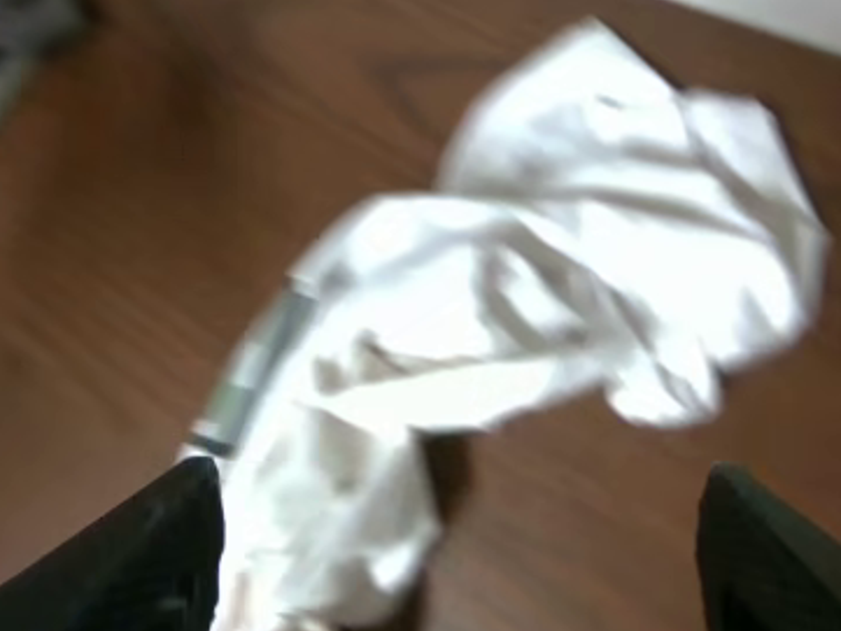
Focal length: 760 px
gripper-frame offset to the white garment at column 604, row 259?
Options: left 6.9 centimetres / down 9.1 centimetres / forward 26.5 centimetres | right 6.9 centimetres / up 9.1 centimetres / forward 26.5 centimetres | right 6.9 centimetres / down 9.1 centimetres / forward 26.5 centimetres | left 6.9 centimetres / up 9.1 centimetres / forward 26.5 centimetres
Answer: right 6.9 centimetres / down 9.1 centimetres / forward 26.5 centimetres
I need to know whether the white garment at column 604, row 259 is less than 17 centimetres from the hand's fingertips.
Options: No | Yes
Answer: No
